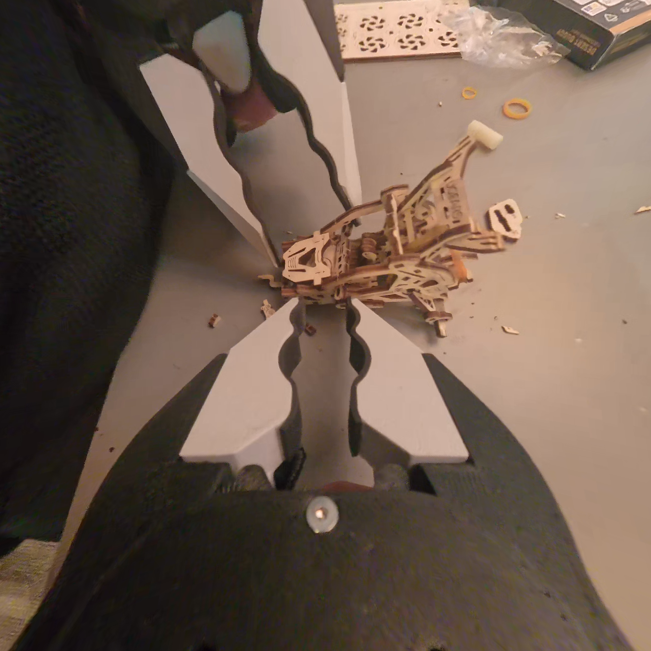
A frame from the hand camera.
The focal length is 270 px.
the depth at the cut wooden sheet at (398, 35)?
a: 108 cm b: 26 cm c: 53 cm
b: 26 cm
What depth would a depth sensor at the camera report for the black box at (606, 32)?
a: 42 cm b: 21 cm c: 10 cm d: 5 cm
b: 21 cm
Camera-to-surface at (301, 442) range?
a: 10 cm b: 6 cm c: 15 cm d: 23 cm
c: 15 cm
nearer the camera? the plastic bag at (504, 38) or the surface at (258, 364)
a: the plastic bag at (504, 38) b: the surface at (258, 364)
b: the surface at (258, 364)
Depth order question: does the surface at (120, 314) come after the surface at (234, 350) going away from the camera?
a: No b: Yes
b: Yes
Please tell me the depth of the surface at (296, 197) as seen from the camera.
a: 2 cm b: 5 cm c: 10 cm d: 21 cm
d: 21 cm
